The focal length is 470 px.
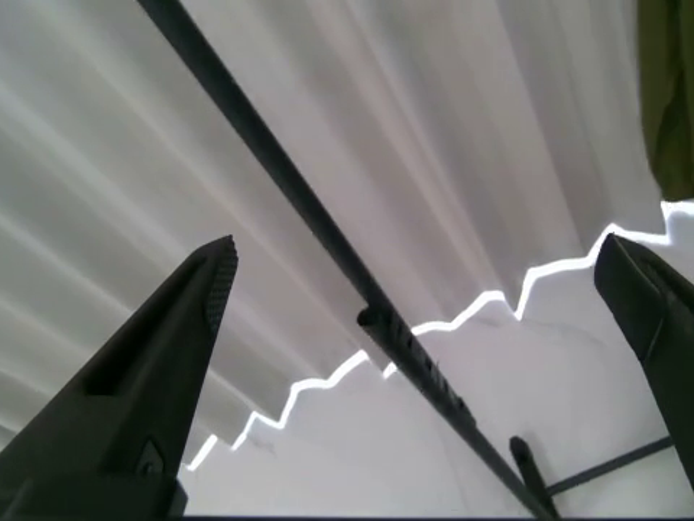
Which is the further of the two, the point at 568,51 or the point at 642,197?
the point at 642,197

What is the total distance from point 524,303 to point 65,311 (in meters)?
1.14

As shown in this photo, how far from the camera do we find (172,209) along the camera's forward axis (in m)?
1.01

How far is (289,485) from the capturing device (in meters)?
1.25

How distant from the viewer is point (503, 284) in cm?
125.7

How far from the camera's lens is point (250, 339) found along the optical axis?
49.93 inches

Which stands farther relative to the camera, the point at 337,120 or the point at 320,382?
the point at 320,382

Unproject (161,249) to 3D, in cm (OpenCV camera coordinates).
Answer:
(-40.9, -2.3, 106.7)

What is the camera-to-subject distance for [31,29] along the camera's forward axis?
2.557 feet

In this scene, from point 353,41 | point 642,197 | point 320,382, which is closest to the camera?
point 353,41

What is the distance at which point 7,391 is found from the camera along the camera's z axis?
1.21 m

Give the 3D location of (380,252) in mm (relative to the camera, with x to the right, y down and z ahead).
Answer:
(87, -19, 1167)

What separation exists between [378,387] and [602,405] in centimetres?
58.0

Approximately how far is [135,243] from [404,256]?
620 mm

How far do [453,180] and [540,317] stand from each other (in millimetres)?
450

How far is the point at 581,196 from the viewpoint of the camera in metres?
1.12

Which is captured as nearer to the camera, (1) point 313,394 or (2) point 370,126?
(2) point 370,126

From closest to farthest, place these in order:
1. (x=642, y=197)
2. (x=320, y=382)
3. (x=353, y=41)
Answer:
(x=353, y=41) → (x=642, y=197) → (x=320, y=382)

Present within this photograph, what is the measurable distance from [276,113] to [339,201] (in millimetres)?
239

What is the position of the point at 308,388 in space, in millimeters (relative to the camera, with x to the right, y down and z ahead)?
(-113, 391, 1438)

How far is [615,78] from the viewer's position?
95.2cm

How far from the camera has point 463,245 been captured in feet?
3.88

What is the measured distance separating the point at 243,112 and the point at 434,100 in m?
0.70
